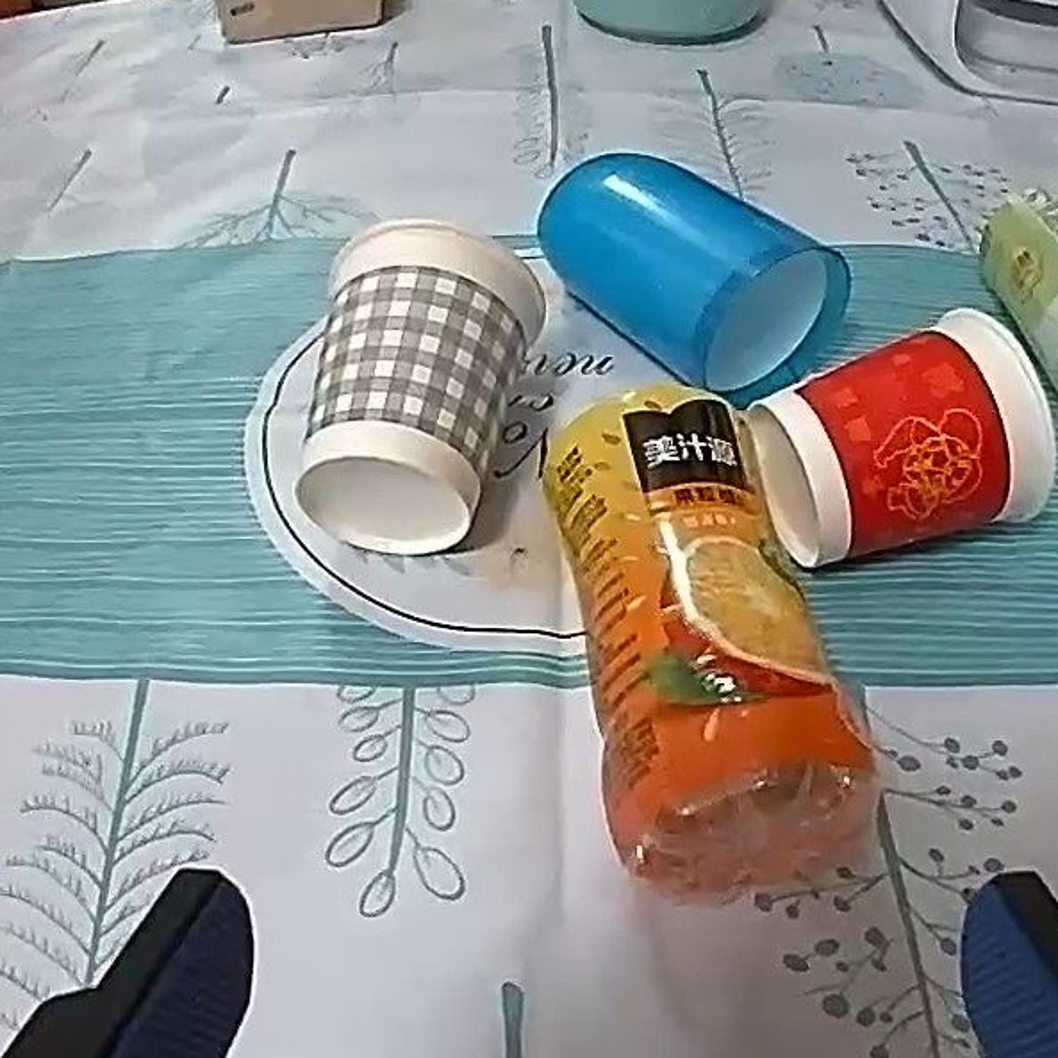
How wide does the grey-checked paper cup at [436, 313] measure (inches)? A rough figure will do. Around 2 inches
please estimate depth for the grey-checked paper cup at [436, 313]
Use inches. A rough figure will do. Around 12 inches
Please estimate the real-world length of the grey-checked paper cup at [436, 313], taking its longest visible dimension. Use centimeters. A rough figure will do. Around 10 centimeters
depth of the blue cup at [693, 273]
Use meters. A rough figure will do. Around 0.35 meters
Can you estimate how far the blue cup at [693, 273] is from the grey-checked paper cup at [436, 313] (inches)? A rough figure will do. Around 3 inches
